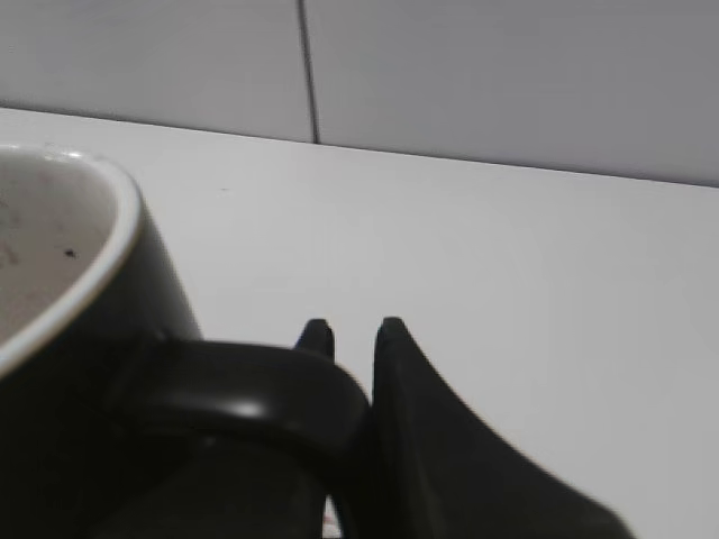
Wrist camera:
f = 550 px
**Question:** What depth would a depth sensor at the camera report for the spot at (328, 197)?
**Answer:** 0.342 metres

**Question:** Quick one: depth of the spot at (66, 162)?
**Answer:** 0.104 metres

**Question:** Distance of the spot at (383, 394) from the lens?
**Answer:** 0.099 metres

